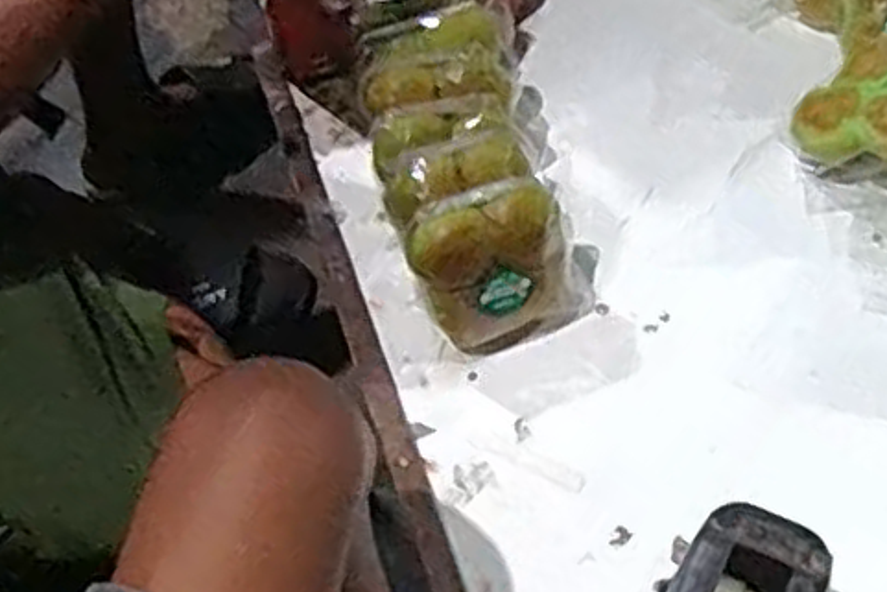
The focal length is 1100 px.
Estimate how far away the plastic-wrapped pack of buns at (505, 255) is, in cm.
73.4
